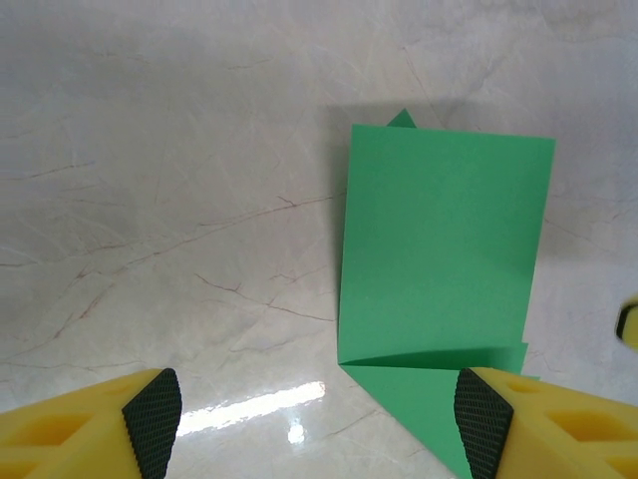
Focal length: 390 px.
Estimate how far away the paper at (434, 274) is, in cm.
18.1
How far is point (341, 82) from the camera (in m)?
0.162
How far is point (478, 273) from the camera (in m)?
0.178
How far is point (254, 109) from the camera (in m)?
0.144
